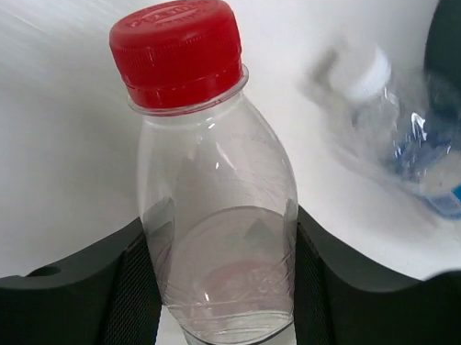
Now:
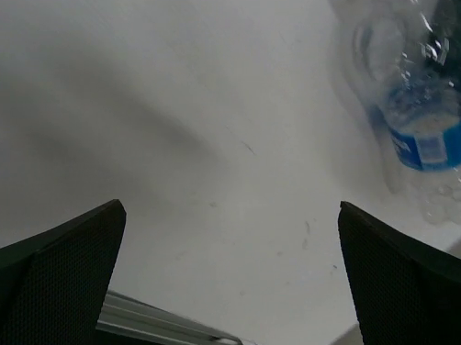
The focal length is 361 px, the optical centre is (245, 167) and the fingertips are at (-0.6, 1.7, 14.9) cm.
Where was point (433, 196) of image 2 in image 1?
out of view
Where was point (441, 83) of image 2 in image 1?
[436, 153]
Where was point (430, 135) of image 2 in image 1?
[441, 195]
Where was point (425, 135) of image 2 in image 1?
[437, 195]
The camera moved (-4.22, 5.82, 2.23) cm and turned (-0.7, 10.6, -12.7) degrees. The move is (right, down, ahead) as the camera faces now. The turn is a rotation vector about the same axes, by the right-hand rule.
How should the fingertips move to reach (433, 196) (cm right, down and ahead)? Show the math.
In image 1: out of view, so can't triangulate
Depth by eye ≈ 28.1 cm
Right of the camera ≈ 14.8 cm
Down from the camera ≈ 2.3 cm
Offset = (right, down, depth) - fingertips = (14.8, 2.3, 28.1) - (-0.6, 1.7, 14.9) = (15.4, 0.6, 13.2) cm
Is that point where the fingertips would close? no
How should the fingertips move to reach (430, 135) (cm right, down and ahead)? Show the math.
In image 1: (441, 195)
Lens distortion: small
Without the rotation = (441, 195) rotated by (0.7, -10.6, 12.7) degrees = (353, 221)
Shift in y = 221 - 135 = 86 px
Pixels from centre = 221 - 167 = 54 px
Depth = (focal length · move down - pixels from centre · move ahead) / shift = (361 · 5.82 - 54 · 2.23) / 86 = (2101.02 - 120.42) / 86 = 1980.6 / 86 = 23.0 cm
Right of the camera = (x - centre x) · depth / focal length = (430 - 245) · 23.0 / 361 = 11.8 cm
Down from the camera = (y - centre y) · depth / focal length = (135 - 167) · 23.0 / 361 = -2.0 cm
Offset = (right, down, depth) - fingertips = (11.8, -2.0, 23.0) - (-0.6, 1.7, 14.9) = (12.4, -3.7, 8.1) cm
Is that point where the fingertips would close? no
